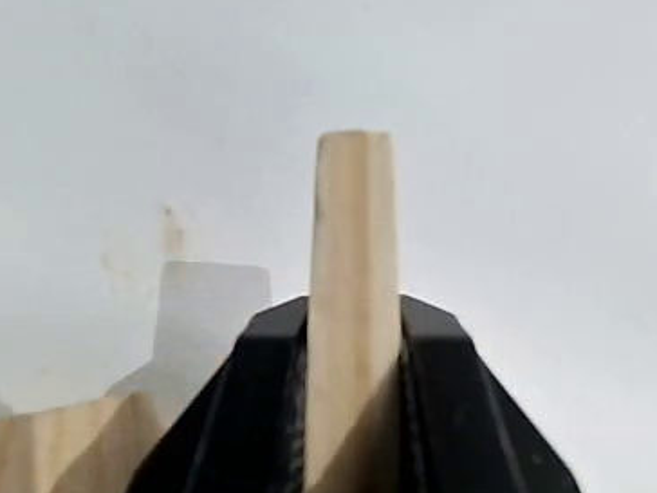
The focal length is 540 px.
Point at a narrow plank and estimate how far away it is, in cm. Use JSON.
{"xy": [352, 309], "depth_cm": 7.6}
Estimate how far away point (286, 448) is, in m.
0.061
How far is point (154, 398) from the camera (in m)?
0.111
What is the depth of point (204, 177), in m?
0.134
